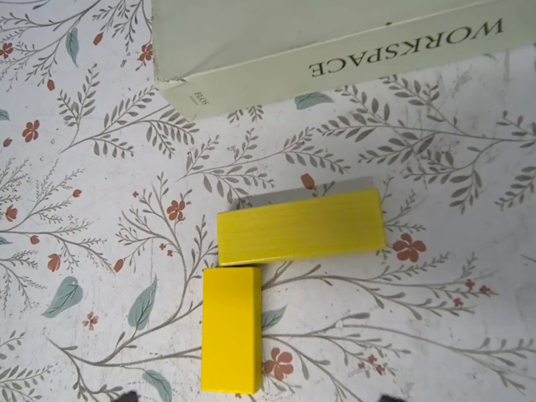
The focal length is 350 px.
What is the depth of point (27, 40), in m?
0.29
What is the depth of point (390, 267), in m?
0.19
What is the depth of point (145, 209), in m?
0.23
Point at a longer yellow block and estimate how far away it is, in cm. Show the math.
Location: (334, 225)
Edge pixels: (218, 242), (382, 218)
Size in the image = √((382 - 218)² + (242 - 218)²) = 166 px
True size ≈ 8.9 cm
Distance from the camera = focal length · true size / size in the image = 350 · 8.9 / 166 = 18.8 cm
